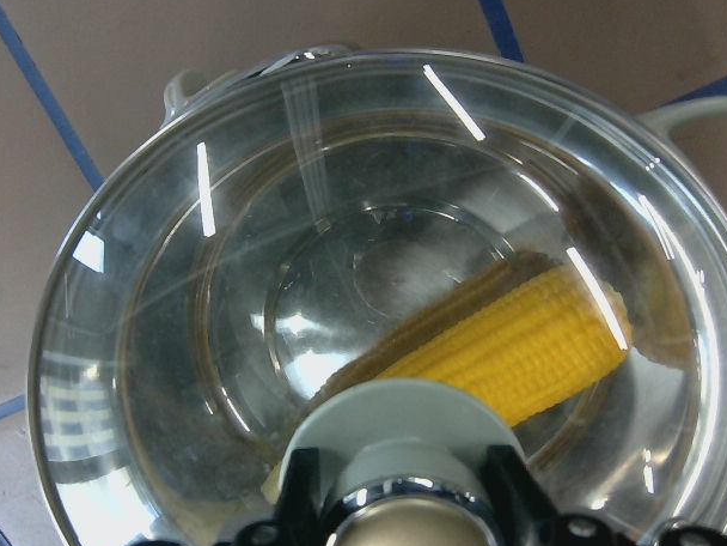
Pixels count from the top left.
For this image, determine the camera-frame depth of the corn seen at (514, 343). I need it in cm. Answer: Around 22.3 centimetres.
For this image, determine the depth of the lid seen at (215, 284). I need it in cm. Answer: Around 24.9 centimetres.
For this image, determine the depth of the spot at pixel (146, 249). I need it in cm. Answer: Around 20.3 centimetres.
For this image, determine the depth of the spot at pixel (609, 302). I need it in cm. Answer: Around 21.5 centimetres.
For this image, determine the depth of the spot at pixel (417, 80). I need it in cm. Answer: Around 17.7 centimetres.
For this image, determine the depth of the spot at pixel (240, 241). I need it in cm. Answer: Around 24.2 centimetres.
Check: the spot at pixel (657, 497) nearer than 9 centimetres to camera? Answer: No.
